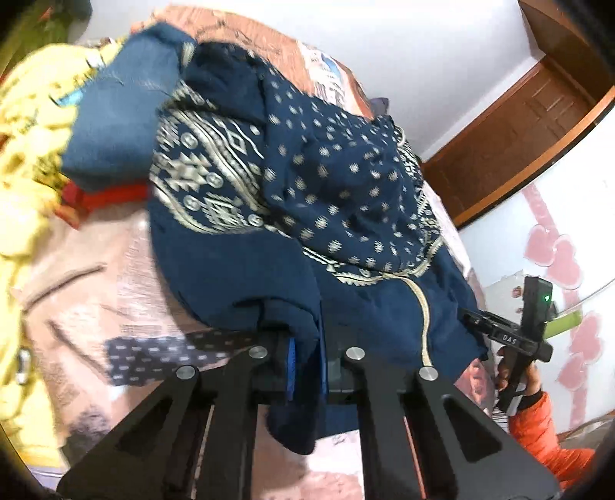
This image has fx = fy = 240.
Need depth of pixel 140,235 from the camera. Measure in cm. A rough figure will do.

I'd estimate 17 cm.

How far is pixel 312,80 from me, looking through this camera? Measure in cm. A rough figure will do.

I'd estimate 44 cm.

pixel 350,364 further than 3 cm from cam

yes

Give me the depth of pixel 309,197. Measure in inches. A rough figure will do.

Roughly 9 in from the viewpoint.

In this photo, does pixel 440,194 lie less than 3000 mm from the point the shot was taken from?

yes

